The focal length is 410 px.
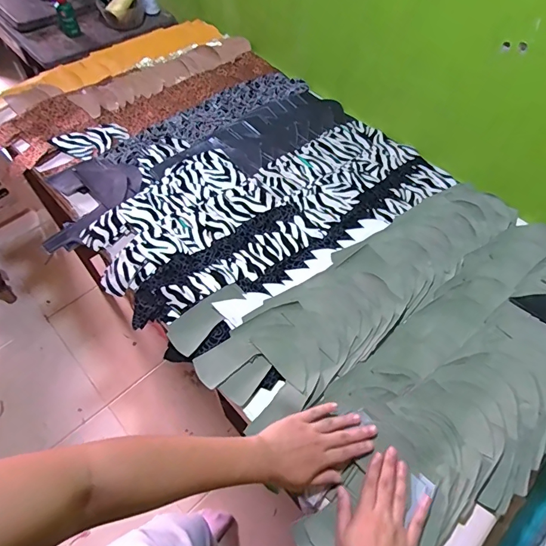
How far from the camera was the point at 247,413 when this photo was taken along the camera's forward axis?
0.570 meters

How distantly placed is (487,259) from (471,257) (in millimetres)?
28

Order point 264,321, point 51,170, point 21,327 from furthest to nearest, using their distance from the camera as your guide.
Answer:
point 21,327
point 51,170
point 264,321

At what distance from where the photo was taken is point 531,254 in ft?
2.316

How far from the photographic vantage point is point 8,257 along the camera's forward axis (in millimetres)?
1654

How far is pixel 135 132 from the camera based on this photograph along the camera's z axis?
0.889 m

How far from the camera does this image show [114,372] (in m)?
1.451

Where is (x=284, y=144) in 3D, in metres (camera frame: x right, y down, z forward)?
(0.025, -0.270, 0.851)

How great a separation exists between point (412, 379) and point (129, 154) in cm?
68.3

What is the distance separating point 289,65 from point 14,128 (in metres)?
0.639

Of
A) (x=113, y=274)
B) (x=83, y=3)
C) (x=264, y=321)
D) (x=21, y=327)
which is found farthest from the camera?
(x=21, y=327)

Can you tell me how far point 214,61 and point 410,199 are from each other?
2.088 ft

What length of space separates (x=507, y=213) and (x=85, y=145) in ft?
2.817

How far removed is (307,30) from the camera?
0.911 meters

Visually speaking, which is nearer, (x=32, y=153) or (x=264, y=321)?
(x=264, y=321)

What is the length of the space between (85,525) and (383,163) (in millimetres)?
760

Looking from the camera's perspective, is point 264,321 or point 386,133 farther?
point 386,133

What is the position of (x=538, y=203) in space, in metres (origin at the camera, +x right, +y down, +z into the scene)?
(0.482, -0.127, 0.720)

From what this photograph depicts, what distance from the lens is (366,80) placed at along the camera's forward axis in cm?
87.6

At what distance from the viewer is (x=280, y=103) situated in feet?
3.059

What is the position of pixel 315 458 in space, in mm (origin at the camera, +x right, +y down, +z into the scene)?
(52, 221, 496)

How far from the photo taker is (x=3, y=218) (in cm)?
173.0

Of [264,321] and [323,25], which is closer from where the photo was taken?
[264,321]
